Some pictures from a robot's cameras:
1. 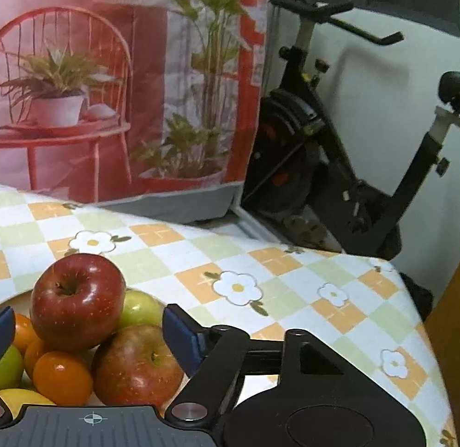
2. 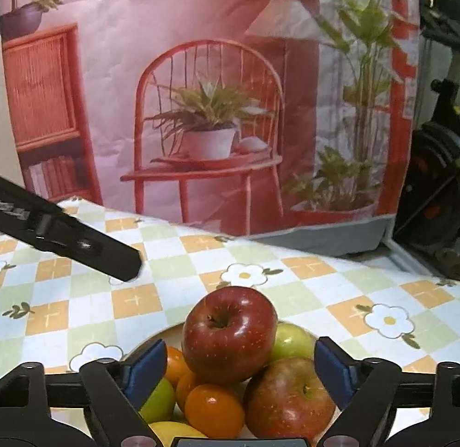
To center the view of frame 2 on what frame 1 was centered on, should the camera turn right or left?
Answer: right
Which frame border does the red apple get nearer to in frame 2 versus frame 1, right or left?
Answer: right
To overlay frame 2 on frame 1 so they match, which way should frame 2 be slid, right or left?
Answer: left
